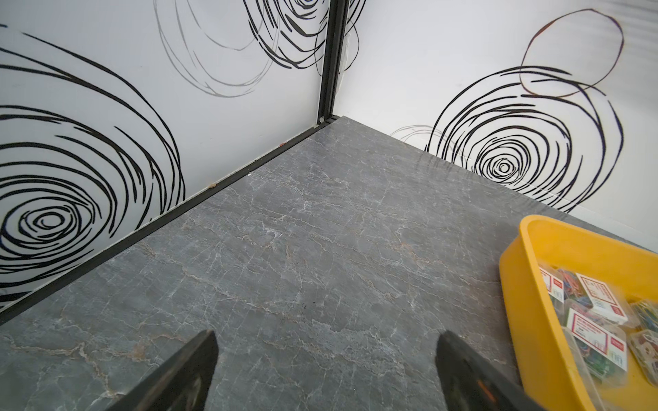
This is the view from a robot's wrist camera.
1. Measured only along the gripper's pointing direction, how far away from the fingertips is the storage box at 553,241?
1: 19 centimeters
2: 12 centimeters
1
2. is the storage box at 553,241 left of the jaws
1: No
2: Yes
1
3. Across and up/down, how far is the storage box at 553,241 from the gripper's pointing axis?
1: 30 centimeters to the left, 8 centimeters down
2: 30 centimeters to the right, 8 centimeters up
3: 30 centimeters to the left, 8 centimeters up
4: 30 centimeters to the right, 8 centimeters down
4
